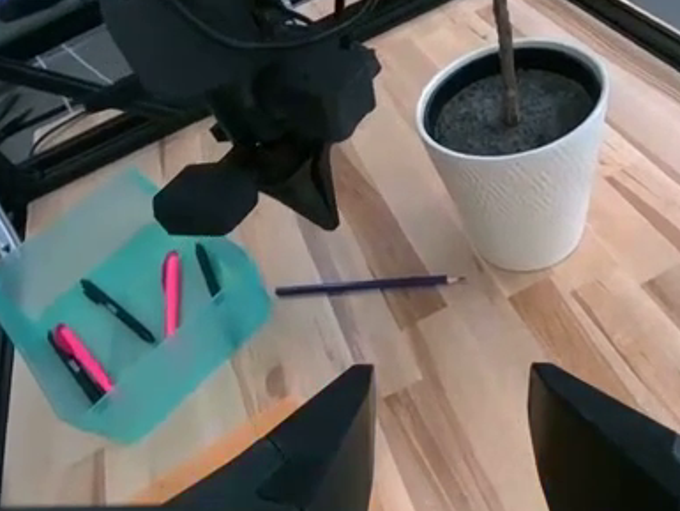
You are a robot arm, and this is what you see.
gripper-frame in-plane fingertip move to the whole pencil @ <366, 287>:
Left 45 millimeters, then down 120 millimeters.
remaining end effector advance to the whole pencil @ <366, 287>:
379 millimeters.
